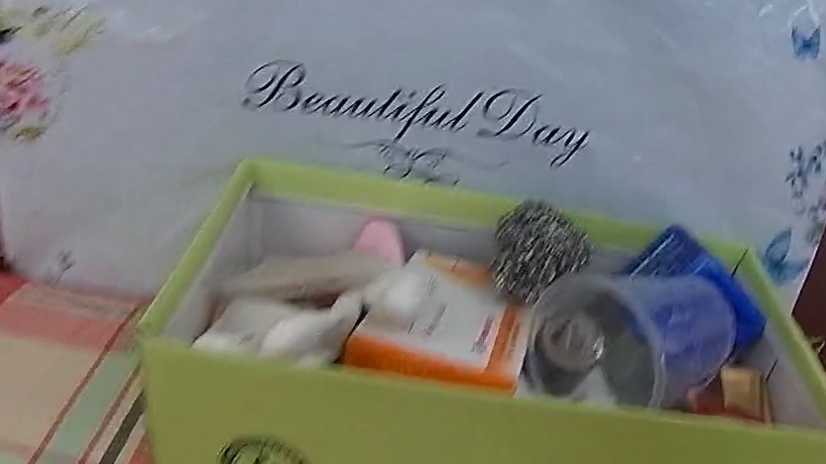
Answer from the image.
Splitting the photo down the middle, which half would be wrong to throw away if the steel scourer located at <538, 249> is needed, right or left?
A. left
B. right
B.
Want the blue box located at <695, 264> closer to the image centre? Push it from which side, right or left?
A. right
B. left
A.
